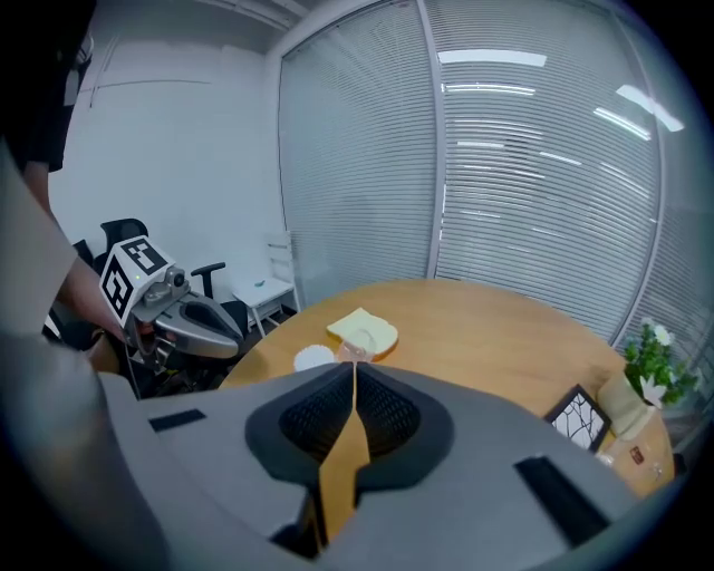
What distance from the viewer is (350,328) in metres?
0.34

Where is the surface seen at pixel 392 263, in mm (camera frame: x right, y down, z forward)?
(173, -97, 871)

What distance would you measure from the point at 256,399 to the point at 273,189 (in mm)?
1462

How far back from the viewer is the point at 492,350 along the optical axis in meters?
0.29

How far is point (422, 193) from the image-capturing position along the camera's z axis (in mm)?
664

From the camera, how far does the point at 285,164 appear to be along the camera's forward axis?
1012 mm

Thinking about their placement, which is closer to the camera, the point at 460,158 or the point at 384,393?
the point at 384,393

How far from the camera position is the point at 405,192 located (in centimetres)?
70.0

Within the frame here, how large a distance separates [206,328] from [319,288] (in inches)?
43.92

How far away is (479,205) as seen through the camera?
55.3 centimetres

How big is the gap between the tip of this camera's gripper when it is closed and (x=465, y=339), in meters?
0.34

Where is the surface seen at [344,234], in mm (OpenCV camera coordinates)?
(-89, -280, 964)

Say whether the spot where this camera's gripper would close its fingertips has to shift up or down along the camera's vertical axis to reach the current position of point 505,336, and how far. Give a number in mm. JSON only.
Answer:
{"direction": "down", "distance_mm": 79}

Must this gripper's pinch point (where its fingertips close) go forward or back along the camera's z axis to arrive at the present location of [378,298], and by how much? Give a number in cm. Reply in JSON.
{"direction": "forward", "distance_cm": 39.8}

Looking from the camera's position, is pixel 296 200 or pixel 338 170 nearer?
pixel 338 170

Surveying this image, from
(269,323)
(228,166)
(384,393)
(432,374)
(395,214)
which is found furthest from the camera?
(269,323)

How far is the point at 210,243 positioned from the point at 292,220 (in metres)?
0.65

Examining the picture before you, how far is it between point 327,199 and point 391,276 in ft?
1.93

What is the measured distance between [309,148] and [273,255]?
895 mm

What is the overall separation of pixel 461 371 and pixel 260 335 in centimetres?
143.7

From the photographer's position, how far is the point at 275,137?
95.1 centimetres

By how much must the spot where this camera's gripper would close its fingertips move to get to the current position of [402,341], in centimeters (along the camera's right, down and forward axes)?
(9.6, 7.2, 22.8)

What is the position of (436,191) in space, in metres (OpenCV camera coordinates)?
(0.321, -0.378, 0.612)

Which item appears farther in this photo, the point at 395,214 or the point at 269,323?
the point at 269,323

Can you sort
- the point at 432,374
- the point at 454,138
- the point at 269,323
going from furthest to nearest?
the point at 269,323 → the point at 454,138 → the point at 432,374

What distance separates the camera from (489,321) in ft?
1.25

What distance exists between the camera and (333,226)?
0.99 metres
